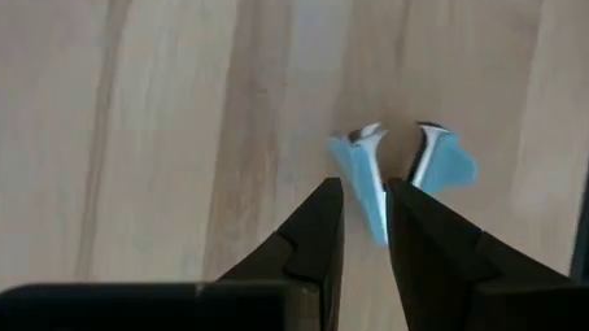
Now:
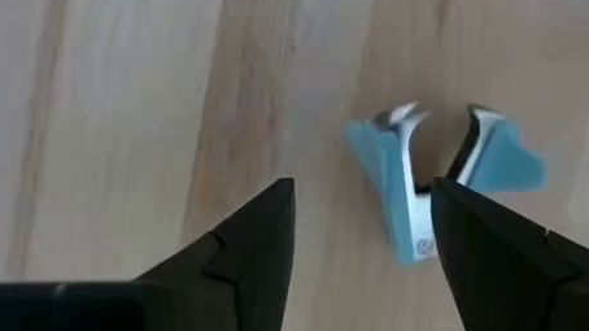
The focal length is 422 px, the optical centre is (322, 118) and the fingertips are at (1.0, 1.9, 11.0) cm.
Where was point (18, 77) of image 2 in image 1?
[81, 114]
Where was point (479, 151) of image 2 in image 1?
[429, 156]
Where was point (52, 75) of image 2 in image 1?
[107, 112]
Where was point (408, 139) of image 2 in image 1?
[374, 150]
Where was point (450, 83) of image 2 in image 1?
[408, 104]
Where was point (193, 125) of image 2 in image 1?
[213, 144]
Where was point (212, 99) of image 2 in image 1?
[226, 126]
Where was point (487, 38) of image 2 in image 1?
[434, 67]
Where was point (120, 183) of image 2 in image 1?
[159, 191]
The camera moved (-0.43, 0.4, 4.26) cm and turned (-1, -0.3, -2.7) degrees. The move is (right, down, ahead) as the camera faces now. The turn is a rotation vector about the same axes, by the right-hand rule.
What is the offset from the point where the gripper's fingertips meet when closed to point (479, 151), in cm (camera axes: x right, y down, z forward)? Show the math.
Same point in image 1: (429, 156)
Lens distortion: small
Corrected for the turn = (429, 156) rotated by (1, 0.3, 2.7) degrees = (429, 154)
Disparity in x = 429 - 479 = -50 px
Pixels from centre = 429 - 322 = 107 px
Depth = (focal length * move right - pixels from centre * move ahead) / disparity = (422 * (-0.43) - 107 * 4.26) / (-50) = (-181.46 - 455.82) / (-50) = -637.28 / (-50) = 12.7 cm
Right of the camera = (x - centre x) * depth / focal length = (479 - 322) * 12.7 / 422 = 4.7 cm
Down from the camera = (y - centre y) * depth / focal length = (151 - 118) * 12.7 / 422 = 1.0 cm
Offset = (right, down, depth) - fingertips = (4.7, 1.0, 12.7) - (1.0, 1.9, 11.0) = (3.7, -0.9, 1.7) cm
Would closing now pinch that exact spot? no
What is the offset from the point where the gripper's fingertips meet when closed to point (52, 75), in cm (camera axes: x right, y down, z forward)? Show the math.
Same point in image 1: (107, 112)
Lens distortion: small
Corrected for the turn = (107, 112) rotated by (1, 0.3, 2.7) degrees = (110, 95)
Disparity in x = 110 - 52 = 58 px
Pixels from centre = 110 - 322 = -212 px
Depth = (focal length * move right - pixels from centre * move ahead) / disparity = (422 * (-0.43) - (-212) * 4.26) / 58 = (-181.46 - (-903.12)) / 58 = 721.66 / 58 = 12.4 cm
Right of the camera = (x - centre x) * depth / focal length = (52 - 322) * 12.4 / 422 = -7.9 cm
Down from the camera = (y - centre y) * depth / focal length = (75 - 118) * 12.4 / 422 = -1.3 cm
Offset = (right, down, depth) - fingertips = (-7.9, -1.3, 12.4) - (1.0, 1.9, 11.0) = (-8.9, -3.2, 1.4) cm
Would closing now pinch that exact spot? no
